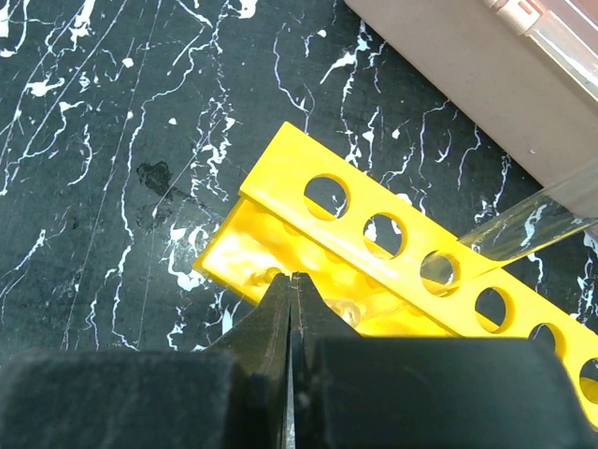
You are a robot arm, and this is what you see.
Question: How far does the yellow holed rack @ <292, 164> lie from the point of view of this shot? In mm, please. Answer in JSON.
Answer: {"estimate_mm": 180}

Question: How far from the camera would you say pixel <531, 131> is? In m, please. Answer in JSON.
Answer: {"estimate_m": 0.264}

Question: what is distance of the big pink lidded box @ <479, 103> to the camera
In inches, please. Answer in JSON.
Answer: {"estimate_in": 11.0}

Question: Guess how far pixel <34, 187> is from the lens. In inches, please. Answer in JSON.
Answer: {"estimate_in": 9.6}

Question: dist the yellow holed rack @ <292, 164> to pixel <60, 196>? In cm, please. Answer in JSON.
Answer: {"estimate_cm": 15.7}

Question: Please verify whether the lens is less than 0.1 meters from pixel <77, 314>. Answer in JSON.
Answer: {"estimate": false}

